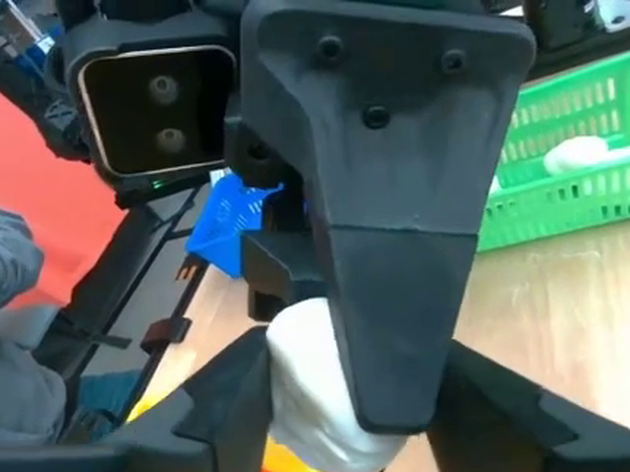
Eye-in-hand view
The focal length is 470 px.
Prompt: Distance from the end of the fingers to the green basket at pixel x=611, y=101, please. Report lengths in mm. Tell me briefly.
Response: Something like 334mm.

